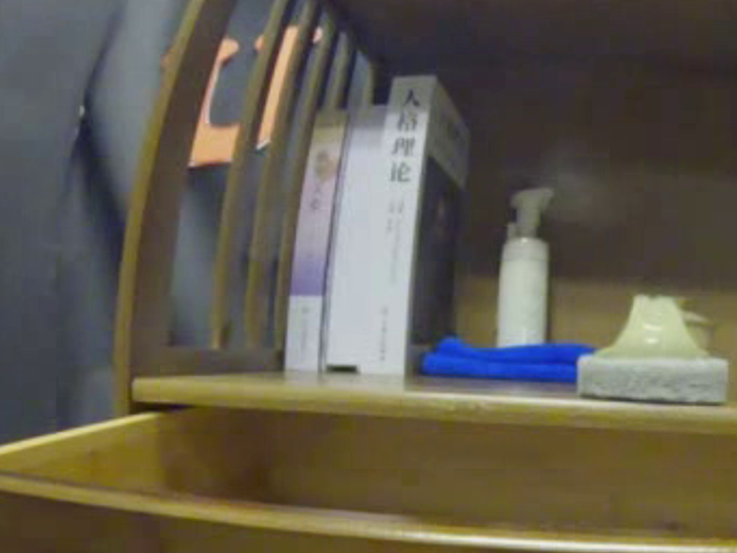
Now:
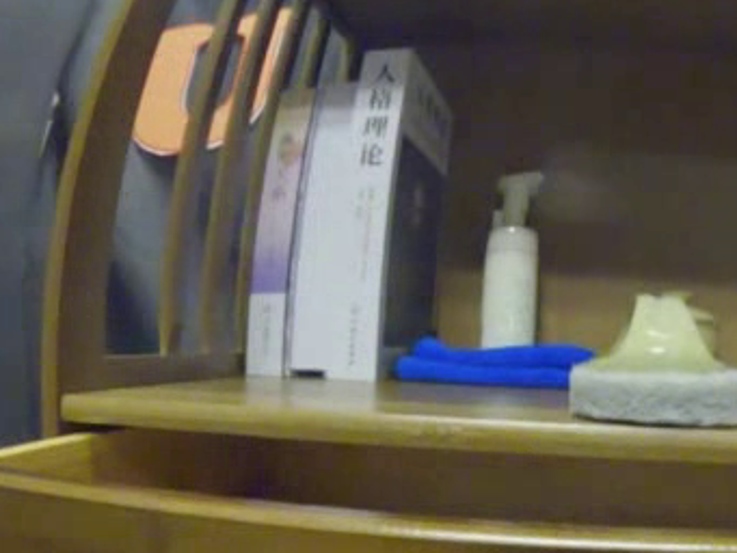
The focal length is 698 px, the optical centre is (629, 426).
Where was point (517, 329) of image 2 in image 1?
[530, 329]
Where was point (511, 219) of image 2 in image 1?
[523, 230]
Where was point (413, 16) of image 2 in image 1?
[433, 42]
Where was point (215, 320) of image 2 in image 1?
[256, 319]
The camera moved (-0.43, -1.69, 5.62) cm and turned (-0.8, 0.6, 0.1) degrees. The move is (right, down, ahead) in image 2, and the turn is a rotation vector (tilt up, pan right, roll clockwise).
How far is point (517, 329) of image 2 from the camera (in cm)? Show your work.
Same point in image 1: (530, 329)
Lens distortion: too large to triangulate
Depth by eye ≈ 55.6 cm
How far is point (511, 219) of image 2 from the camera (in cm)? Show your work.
Same point in image 1: (523, 230)
Lens distortion: too large to triangulate
Depth by eye ≈ 56.7 cm
